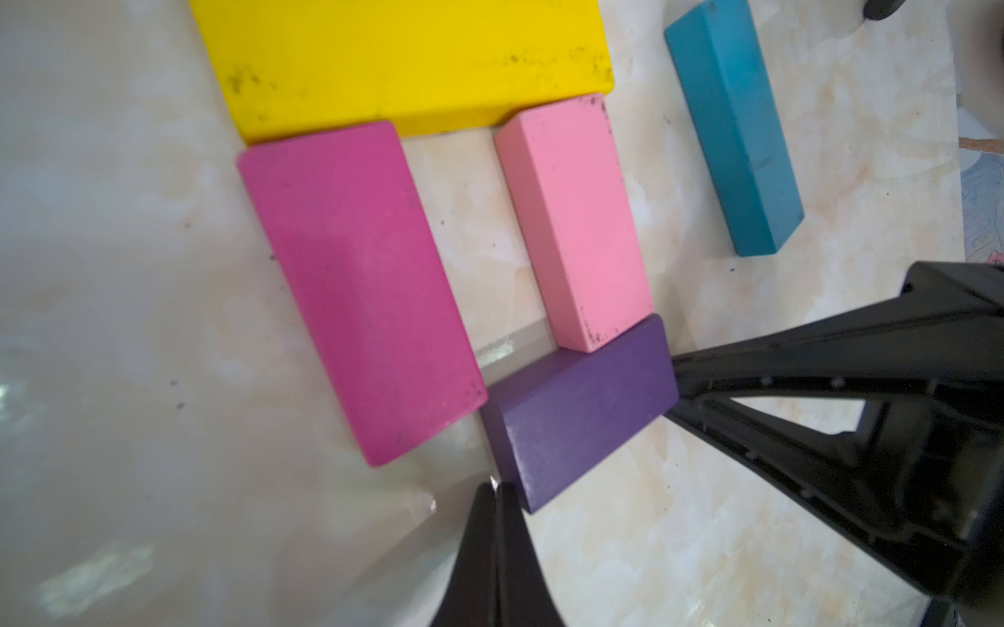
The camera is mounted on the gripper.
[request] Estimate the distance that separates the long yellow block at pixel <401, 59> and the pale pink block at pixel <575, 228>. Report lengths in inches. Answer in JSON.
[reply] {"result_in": 2.0}
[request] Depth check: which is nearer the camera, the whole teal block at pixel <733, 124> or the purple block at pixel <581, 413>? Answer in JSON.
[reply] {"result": "purple block"}
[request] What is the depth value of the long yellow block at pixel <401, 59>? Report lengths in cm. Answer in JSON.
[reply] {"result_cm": 6.8}
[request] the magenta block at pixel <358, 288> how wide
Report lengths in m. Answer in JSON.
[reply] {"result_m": 0.027}
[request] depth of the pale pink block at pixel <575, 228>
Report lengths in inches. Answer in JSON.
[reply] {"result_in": 3.5}
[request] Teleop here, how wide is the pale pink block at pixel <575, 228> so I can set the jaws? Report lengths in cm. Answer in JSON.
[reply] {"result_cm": 3.1}
